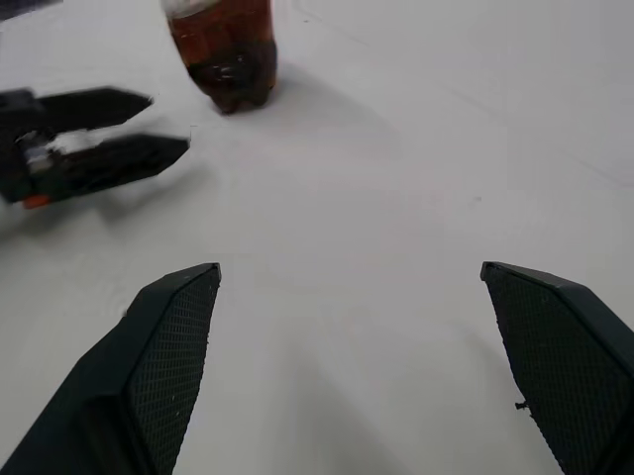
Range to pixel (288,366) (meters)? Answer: ~0.175 meters
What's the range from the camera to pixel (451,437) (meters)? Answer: ~0.147 meters
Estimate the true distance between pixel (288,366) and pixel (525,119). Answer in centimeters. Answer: ~21.5 centimeters
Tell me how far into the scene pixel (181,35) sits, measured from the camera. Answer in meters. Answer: ~0.256 meters
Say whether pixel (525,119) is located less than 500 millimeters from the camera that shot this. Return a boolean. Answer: true
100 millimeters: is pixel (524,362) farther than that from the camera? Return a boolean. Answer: false
